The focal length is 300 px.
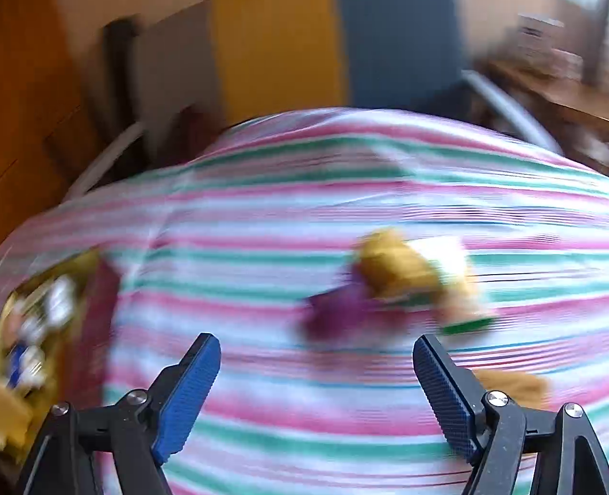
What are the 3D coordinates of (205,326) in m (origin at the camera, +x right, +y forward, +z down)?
(-0.096, 0.266, 0.075)

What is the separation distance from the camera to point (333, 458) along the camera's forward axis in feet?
0.563

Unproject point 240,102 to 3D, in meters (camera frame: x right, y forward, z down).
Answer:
(-0.206, 0.840, -0.458)

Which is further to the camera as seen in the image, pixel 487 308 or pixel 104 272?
pixel 104 272

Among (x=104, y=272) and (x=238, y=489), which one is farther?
(x=104, y=272)

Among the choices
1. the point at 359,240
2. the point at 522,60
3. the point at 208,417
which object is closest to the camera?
the point at 208,417

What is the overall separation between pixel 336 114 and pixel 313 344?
1.050ft

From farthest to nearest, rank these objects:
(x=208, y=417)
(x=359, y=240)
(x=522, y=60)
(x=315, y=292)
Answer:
(x=522, y=60)
(x=359, y=240)
(x=315, y=292)
(x=208, y=417)

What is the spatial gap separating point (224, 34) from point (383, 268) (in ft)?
2.925

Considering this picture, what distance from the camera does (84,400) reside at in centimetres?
18.6

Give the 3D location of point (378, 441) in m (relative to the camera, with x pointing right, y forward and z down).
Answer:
(0.052, 0.175, 0.140)

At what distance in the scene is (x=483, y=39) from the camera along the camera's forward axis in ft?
2.550

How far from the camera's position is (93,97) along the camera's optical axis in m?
1.091

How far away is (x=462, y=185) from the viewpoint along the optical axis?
0.341m

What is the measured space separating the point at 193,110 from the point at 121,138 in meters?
0.292

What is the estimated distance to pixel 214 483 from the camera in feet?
0.536

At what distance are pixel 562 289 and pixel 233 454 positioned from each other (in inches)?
13.59

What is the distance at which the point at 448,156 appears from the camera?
36.5 cm

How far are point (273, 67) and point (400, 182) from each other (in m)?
0.646

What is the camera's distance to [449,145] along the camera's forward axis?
36.7 cm

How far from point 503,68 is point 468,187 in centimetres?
78.5

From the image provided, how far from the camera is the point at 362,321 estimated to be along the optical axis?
0.812 ft

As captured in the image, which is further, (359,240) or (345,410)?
(359,240)
